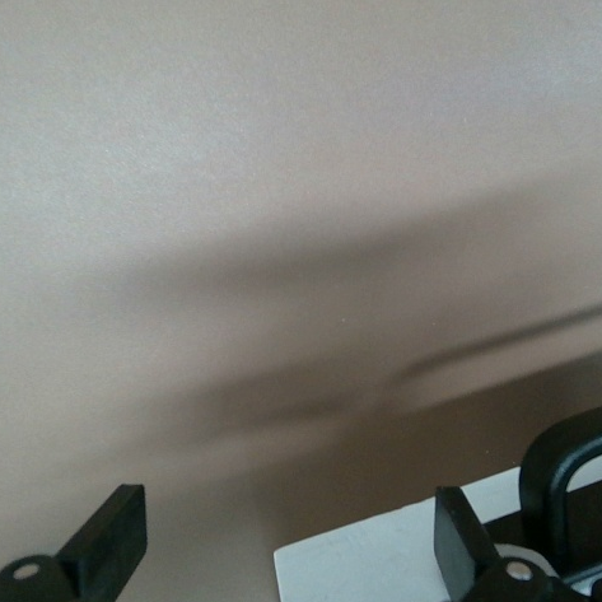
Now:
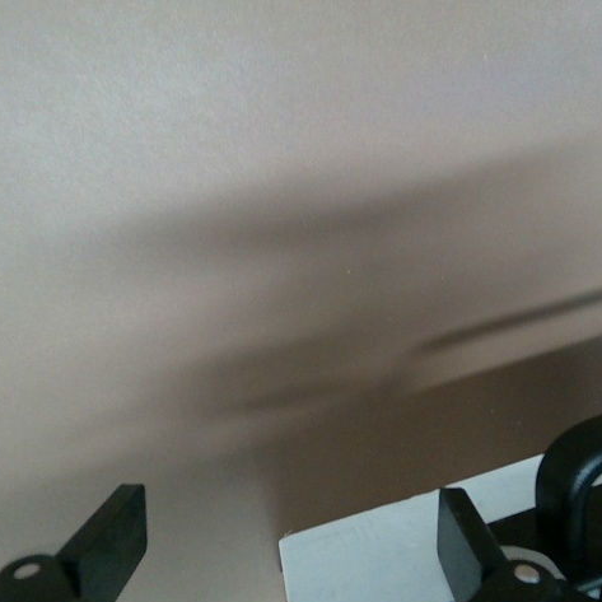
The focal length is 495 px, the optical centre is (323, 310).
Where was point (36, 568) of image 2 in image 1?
on the gripper
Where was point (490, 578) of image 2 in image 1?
on the gripper
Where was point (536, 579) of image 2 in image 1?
on the gripper
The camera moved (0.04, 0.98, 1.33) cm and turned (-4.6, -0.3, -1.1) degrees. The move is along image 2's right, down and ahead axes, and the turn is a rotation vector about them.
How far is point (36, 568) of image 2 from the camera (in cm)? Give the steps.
In image 1: it moves with the camera, so can't triangulate
Depth by eye ≈ 10.5 cm
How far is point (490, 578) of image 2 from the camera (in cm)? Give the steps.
In image 1: it moves with the camera, so can't triangulate
Depth by eye ≈ 10.2 cm
